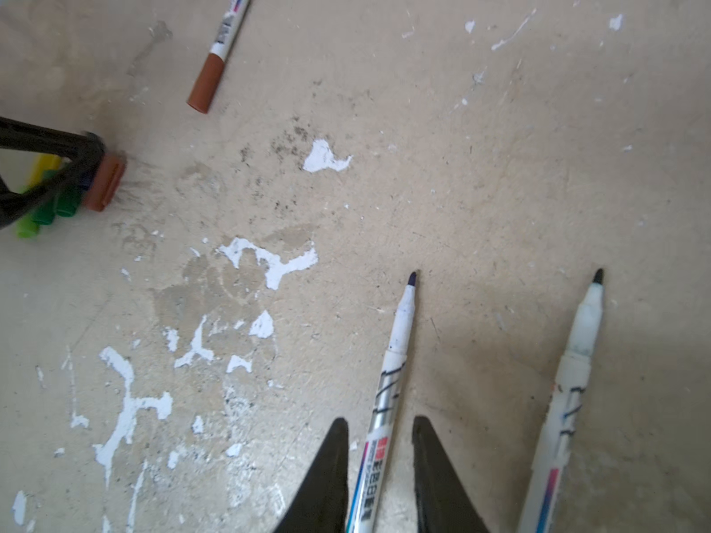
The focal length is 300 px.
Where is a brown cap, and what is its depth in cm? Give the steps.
Pixel: (207, 80)
Edges: (196, 109), (218, 56)
Apparent size = sqrt((218 - 196)^2 + (109 - 56)^2) = 57 px
True size ≈ 4.1 cm
Distance from the camera = focal length * true size / apparent size = 300 * 4.1 / 57 = 21.6 cm
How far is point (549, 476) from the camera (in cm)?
10.6
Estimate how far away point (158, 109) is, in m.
0.239
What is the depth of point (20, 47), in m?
0.342
